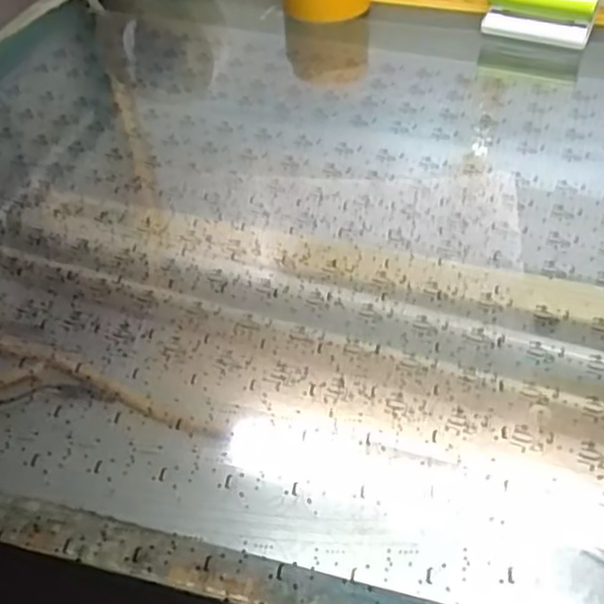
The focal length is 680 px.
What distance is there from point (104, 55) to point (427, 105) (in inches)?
12.21

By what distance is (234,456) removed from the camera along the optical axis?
0.344 m

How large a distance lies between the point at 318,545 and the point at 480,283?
19.2 cm

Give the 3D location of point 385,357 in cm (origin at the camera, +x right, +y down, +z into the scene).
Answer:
(4.8, 3.2, 38.1)

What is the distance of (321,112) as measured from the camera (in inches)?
22.40

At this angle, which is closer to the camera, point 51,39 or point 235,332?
point 235,332

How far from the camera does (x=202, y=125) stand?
1.838 feet

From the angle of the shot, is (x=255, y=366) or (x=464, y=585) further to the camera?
(x=255, y=366)

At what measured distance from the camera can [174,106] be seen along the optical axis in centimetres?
58.2

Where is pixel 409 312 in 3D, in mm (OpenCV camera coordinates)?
(65, 6, 406)

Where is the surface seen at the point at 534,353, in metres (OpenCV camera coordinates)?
(0.132, 0.030, 0.380)

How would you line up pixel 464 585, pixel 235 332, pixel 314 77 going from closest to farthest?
pixel 464 585 < pixel 235 332 < pixel 314 77

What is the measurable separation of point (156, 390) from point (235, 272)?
100 mm

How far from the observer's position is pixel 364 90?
0.593 m

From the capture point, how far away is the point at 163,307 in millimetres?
420

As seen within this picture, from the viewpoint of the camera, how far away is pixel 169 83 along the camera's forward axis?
2.004 ft

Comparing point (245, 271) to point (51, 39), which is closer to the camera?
point (245, 271)

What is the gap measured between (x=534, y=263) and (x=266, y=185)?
19.8 cm

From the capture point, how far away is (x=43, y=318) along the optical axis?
16.48 inches

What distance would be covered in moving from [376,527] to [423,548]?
0.025 metres

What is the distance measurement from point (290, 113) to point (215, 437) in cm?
31.6

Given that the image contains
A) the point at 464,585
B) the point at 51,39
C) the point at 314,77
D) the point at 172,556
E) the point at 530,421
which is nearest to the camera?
the point at 464,585

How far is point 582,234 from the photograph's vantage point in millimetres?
451
